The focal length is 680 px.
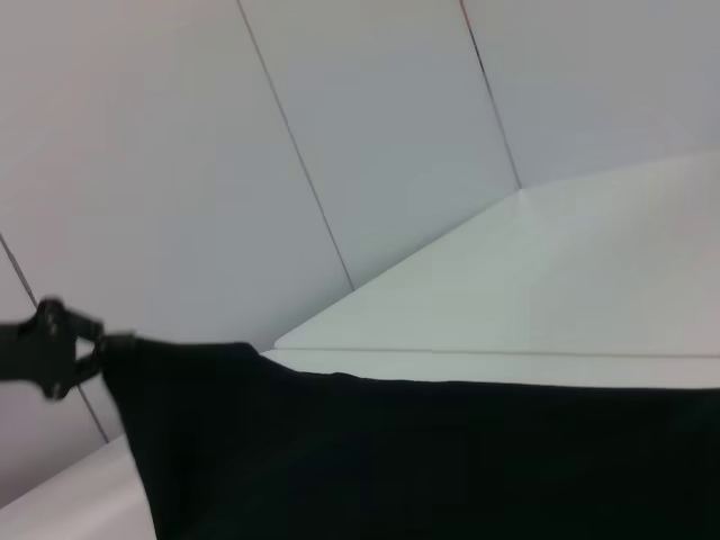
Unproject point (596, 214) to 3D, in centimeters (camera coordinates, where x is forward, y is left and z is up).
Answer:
(86.6, -29.1, 7.4)

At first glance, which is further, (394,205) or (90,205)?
(394,205)

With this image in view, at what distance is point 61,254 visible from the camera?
2.556 feet

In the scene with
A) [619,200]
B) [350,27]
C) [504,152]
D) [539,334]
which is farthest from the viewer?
[504,152]

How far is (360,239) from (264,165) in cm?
18.2

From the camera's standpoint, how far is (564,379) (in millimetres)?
483

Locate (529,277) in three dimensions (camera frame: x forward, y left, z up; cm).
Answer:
(73.4, -17.5, -0.5)

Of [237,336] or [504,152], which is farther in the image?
[504,152]

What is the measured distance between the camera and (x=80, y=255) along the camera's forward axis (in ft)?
2.595

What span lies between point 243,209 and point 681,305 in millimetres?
567

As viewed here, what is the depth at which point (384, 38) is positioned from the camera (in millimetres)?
1045

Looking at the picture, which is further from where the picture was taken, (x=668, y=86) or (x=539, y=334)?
(x=668, y=86)

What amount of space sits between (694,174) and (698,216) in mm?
178

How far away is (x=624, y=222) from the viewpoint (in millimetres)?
790

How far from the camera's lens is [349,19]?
1010 mm

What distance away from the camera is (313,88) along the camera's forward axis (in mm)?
973

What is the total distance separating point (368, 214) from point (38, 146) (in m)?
0.451

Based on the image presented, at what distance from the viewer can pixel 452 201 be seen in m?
1.117

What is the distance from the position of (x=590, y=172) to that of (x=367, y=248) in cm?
38.1

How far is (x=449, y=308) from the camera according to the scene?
73.5cm

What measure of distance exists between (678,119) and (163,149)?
0.697 meters

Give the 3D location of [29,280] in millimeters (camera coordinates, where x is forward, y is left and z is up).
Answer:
(761, 373, -9)

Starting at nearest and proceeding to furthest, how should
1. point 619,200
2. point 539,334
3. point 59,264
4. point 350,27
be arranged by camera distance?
point 539,334 → point 59,264 → point 619,200 → point 350,27
